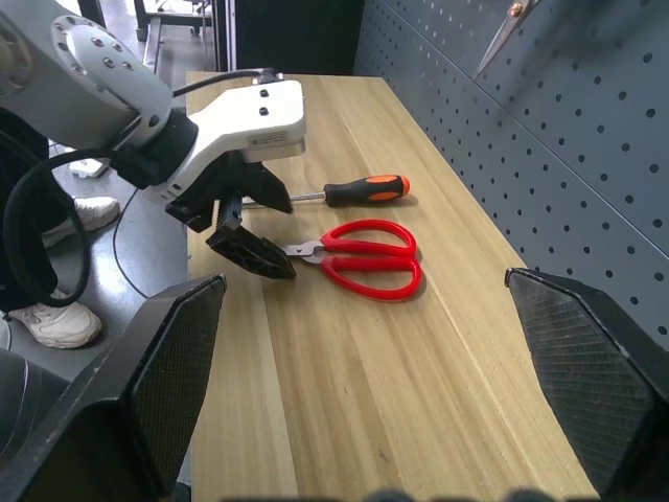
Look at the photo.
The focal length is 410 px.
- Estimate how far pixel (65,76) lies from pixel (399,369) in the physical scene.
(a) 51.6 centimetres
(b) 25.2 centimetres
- b
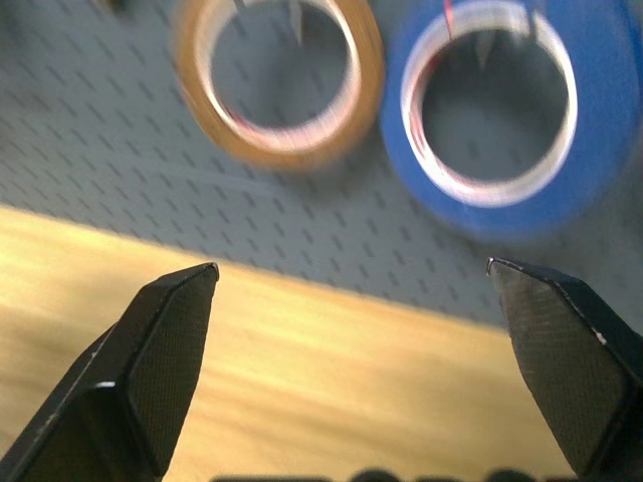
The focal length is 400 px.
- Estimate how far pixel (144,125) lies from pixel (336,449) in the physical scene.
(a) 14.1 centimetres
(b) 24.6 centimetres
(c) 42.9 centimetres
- b
